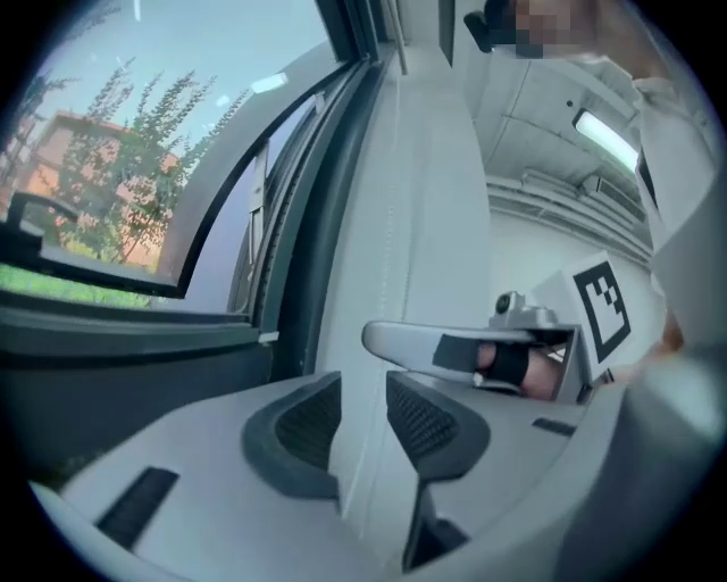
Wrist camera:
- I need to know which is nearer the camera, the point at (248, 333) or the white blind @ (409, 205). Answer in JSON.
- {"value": "point at (248, 333)"}
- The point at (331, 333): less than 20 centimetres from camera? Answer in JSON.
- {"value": false}
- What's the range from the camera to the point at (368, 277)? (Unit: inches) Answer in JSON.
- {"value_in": 9.5}
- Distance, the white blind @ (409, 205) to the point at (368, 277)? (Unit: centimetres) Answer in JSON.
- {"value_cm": 13.0}
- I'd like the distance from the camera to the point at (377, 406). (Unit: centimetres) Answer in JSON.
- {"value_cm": 21.3}
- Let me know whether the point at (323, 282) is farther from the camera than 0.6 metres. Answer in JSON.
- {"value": false}
